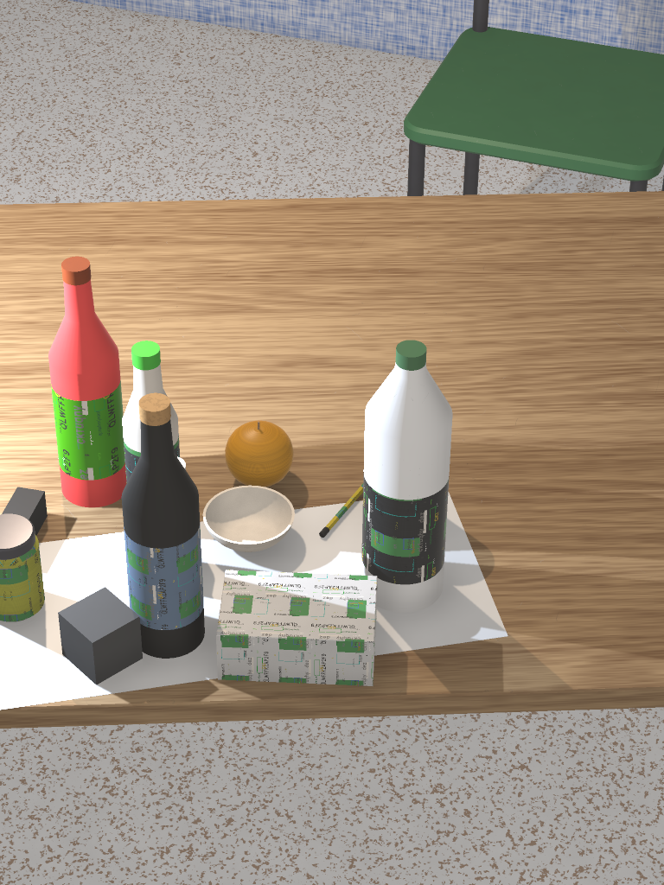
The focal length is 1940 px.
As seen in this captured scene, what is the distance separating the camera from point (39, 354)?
2.43m

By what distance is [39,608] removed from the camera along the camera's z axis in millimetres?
2045

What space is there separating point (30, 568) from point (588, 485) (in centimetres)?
65.2

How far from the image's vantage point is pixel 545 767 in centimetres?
272.7

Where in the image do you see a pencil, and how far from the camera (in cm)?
[341, 512], 217.5 cm

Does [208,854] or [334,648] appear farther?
[208,854]

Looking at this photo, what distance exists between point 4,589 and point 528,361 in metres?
0.76

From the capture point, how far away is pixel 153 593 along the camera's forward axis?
6.381ft

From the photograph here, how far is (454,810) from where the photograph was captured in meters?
2.66

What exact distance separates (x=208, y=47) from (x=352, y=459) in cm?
243.2

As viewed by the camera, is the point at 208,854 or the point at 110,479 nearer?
the point at 110,479

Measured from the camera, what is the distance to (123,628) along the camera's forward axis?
195.4 cm

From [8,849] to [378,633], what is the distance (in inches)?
32.45

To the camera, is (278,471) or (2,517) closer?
(2,517)

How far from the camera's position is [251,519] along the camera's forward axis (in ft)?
7.12

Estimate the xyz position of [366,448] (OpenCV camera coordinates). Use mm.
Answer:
(35, 7, 1963)

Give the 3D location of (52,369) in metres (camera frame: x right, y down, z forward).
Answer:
(-0.302, -0.079, 2.095)

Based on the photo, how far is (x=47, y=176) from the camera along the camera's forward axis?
4014 millimetres
